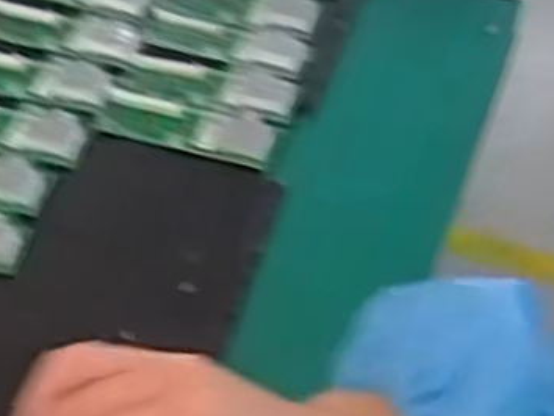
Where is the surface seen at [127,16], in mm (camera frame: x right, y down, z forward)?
(-89, -114, 678)

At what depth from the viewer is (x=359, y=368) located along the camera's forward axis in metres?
0.451

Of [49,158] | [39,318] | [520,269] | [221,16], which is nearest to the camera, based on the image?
[39,318]

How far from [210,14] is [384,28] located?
10.6 centimetres

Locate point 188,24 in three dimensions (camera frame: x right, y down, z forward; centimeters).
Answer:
(-5.2, -11.0, 67.4)

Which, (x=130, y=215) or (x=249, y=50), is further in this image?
(x=249, y=50)

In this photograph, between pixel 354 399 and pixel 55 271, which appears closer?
pixel 354 399

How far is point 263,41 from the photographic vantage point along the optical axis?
655 mm

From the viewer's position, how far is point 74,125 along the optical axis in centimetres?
61.8

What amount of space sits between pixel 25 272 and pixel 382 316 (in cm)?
19.4

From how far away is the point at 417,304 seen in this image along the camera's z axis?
0.447m

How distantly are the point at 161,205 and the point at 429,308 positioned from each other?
0.631 feet

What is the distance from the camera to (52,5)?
0.696 metres

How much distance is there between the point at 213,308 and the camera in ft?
1.789

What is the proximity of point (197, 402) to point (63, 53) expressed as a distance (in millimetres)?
330

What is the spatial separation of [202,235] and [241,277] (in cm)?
3.2

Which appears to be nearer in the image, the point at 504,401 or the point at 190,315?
the point at 504,401

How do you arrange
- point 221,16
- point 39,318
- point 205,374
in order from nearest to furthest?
point 205,374
point 39,318
point 221,16

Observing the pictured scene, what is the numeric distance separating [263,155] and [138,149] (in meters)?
0.068

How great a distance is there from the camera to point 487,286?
1.429 ft

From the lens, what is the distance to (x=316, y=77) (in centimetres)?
65.2

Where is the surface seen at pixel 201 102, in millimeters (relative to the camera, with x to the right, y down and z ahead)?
(-42, -59, 632)

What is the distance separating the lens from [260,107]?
627mm
